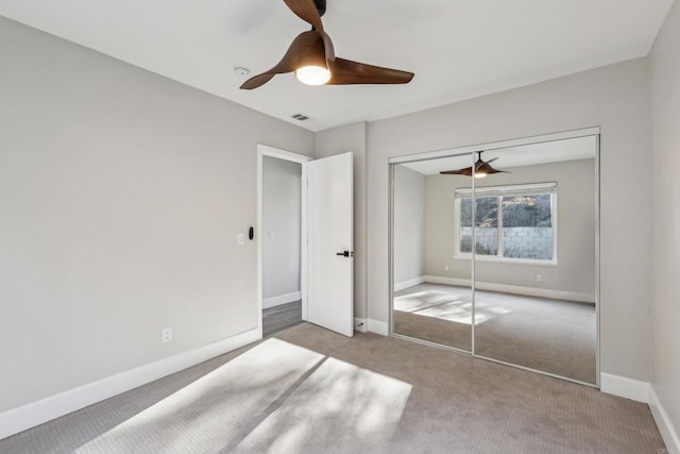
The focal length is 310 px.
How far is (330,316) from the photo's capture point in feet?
12.6

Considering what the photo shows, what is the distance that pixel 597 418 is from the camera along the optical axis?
2102 millimetres

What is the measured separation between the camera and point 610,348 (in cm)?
242

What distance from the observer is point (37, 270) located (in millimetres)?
2045

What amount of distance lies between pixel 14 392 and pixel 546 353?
165 inches

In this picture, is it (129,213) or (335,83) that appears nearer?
(335,83)

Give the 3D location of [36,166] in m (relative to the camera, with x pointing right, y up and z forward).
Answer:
(-2.00, 0.40, 2.04)

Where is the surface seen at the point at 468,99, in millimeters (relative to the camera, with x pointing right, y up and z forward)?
(1289, 1284, 3119)

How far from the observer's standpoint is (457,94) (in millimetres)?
3033

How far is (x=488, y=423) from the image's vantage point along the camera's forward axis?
6.72ft

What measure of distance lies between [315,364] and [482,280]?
74.3 inches

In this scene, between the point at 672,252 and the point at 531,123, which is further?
the point at 531,123

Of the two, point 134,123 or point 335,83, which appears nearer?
point 335,83

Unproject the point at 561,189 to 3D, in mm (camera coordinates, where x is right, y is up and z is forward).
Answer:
(2003, 336, 2801)

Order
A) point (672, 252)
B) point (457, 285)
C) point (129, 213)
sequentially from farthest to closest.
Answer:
point (457, 285)
point (129, 213)
point (672, 252)

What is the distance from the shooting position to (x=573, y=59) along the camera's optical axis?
7.84ft

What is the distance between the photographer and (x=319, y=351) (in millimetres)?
3205

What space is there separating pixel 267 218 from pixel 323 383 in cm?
304

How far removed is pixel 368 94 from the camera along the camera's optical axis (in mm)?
3049

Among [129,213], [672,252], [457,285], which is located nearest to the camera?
[672,252]

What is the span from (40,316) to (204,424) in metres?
1.30

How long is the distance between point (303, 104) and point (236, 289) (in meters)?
2.10

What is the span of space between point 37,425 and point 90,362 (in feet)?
1.37
